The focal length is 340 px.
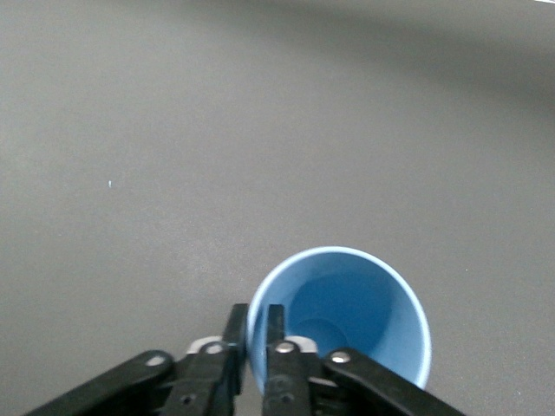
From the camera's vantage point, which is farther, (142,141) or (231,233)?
(142,141)

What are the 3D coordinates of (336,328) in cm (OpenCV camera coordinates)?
(3.7, 7.8, 22.4)

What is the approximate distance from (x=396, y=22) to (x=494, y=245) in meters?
0.327

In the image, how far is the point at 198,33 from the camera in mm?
468

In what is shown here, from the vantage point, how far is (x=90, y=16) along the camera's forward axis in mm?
519

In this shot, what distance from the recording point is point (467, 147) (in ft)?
1.062

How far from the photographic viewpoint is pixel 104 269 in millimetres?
287

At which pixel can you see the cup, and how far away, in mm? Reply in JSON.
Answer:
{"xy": [342, 321], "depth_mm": 215}

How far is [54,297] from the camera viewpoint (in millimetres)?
277

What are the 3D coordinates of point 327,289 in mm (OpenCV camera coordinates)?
(28, 45, 197)

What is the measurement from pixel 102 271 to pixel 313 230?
0.605 ft

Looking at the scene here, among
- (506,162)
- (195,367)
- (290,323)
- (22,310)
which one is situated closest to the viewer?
(195,367)

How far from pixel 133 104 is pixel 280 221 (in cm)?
24.4

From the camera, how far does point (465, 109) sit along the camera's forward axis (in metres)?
0.351

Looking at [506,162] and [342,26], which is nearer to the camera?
[506,162]

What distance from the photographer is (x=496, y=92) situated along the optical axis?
1.180 ft

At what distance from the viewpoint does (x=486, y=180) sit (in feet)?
0.994

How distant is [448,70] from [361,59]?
0.332 feet
